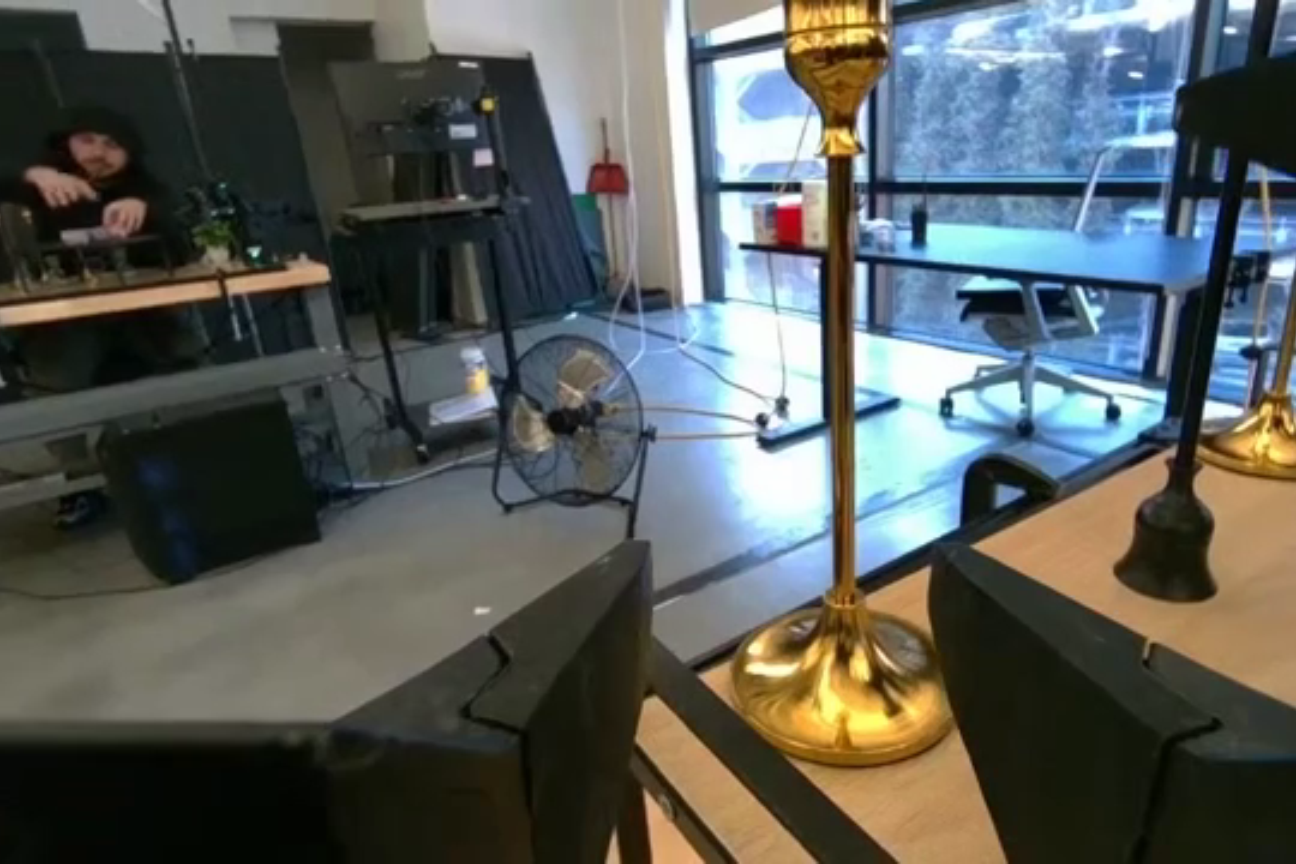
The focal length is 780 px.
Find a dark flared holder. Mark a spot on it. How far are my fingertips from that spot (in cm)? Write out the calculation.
Where the fingertips would meet: at (789, 575), depth: about 11.0 cm
Dark flared holder: at (1167, 572), depth: about 26.7 cm
Ahead = object depth - fingertip depth = 26.7 - 11.0 = 15.7 cm
Right of the fingertips: about 14.6 cm
Down from the fingertips: about 2.7 cm
Straight-line distance = sqrt(ahead^2 + right^2 + down^2) = sqrt(15.7^2 + 14.6^2 + 2.7^2) = 21.6 cm
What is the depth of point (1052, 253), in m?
2.271
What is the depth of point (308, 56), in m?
4.640
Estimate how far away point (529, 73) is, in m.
5.055
